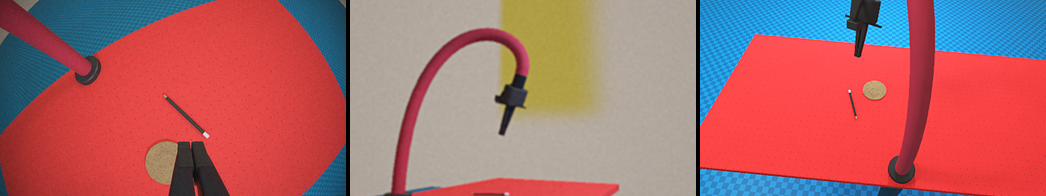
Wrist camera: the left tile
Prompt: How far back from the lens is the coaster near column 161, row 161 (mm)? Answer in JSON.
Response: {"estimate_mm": 308}

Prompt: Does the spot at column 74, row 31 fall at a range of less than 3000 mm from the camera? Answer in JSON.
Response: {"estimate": true}

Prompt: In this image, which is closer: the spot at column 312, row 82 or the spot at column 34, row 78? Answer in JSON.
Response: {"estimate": "spot at column 312, row 82"}

